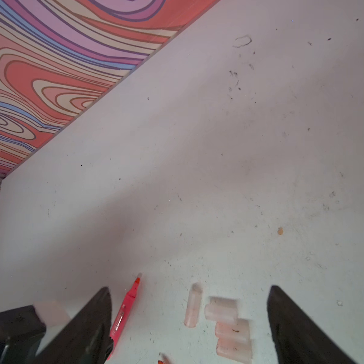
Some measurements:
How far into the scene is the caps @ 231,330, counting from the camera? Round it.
approx. 23 centimetres
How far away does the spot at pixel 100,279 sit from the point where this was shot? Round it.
approx. 36 centimetres
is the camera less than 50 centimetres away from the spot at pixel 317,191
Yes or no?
yes
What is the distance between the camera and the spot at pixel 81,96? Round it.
approx. 53 centimetres
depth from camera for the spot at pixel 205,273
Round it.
approx. 26 centimetres
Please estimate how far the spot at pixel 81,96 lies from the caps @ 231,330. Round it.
approx. 57 centimetres
